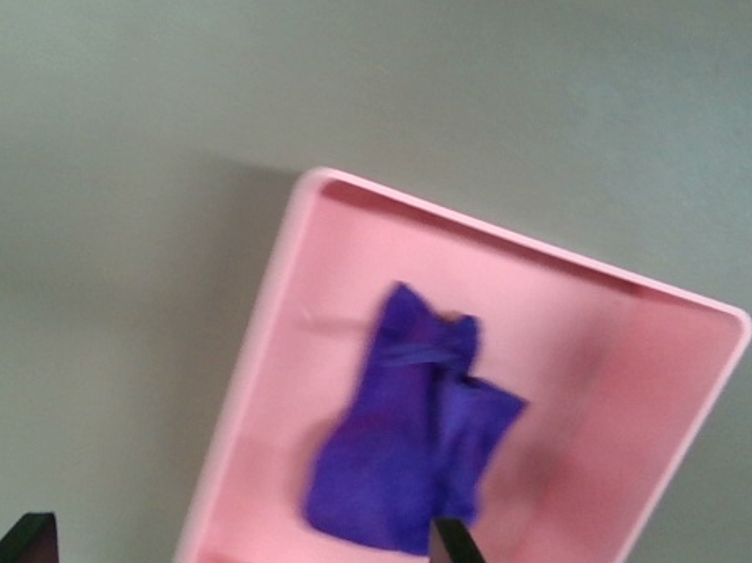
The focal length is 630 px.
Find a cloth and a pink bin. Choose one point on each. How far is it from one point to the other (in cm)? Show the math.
Cloth: pixel (403, 462), depth: about 41.6 cm
Pink bin: pixel (620, 359), depth: about 41.7 cm
Gap across the image: about 16.0 cm
Depth gap = 41.7 - 41.6 = 0.1 cm
Straight-line distance = sqrt(gap across the image^2 + depth gap^2) = sqrt(16.0^2 + 0.1^2) = 16.0 cm
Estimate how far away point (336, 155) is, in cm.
40.7
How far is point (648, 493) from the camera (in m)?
0.35
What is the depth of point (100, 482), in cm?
48.1
